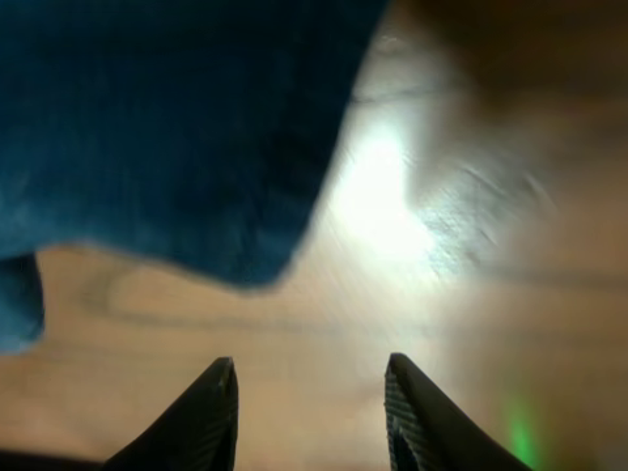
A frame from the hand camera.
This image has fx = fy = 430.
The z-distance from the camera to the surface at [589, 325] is 12.3 centimetres.
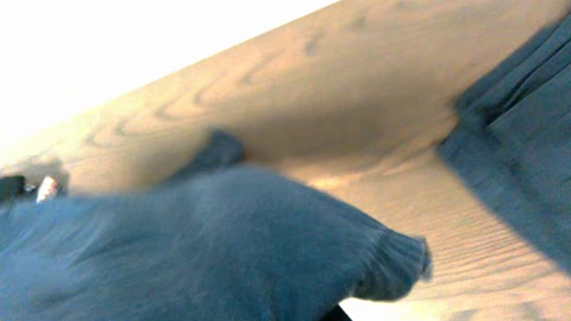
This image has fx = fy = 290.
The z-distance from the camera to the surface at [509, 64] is 39.9 centimetres.
